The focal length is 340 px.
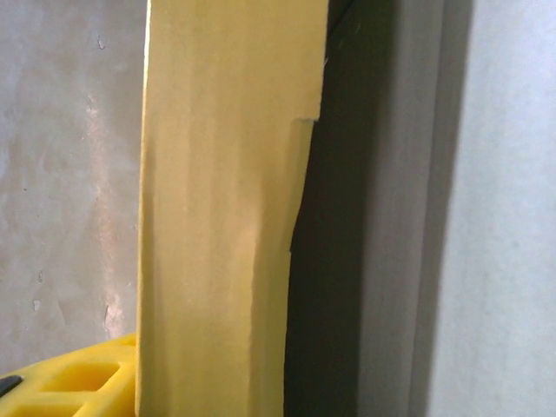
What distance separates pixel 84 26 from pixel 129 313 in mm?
166

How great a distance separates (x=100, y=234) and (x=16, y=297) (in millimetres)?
61

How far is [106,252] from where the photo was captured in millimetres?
194

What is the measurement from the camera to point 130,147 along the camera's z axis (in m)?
0.19

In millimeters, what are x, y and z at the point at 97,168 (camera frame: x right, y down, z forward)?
(-103, -25, 194)

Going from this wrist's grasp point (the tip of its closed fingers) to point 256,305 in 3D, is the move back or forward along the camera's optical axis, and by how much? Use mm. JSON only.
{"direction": "back", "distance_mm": 36}

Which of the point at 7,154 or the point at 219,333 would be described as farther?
the point at 7,154

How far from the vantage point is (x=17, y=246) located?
194mm

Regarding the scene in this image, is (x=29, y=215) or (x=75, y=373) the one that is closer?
(x=75, y=373)

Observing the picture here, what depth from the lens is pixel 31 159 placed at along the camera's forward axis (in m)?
0.19

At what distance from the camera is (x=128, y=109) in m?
0.19

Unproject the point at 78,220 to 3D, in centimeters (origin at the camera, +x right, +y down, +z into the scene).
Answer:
(-11.4, 0.5, 19.4)

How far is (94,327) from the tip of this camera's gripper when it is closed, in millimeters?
150

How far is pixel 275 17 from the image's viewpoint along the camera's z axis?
0.181 ft

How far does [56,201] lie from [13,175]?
0.03 m

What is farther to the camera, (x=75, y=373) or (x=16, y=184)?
(x=16, y=184)

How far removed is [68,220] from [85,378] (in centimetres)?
15.0

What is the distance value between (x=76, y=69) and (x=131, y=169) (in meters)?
0.07

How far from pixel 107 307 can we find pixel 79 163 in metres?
0.08

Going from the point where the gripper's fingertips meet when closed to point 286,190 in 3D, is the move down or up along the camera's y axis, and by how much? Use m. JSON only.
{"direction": "up", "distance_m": 0.039}

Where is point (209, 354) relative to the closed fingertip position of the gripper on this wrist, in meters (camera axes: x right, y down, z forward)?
(-0.012, -0.011, -0.035)

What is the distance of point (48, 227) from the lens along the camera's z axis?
0.637 ft

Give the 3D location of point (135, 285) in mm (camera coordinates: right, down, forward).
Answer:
(-81, 42, 195)

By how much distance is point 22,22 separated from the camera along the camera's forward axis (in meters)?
0.19

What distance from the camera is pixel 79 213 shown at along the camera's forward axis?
19.4cm
